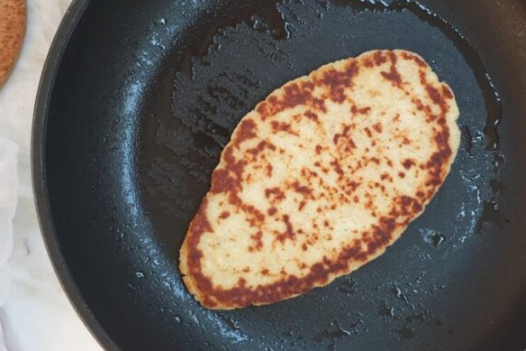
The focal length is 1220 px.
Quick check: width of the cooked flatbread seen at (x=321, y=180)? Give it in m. about 0.100 m
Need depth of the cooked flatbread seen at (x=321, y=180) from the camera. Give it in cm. about 64.2 cm
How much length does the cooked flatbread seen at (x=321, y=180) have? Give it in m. about 0.171 m
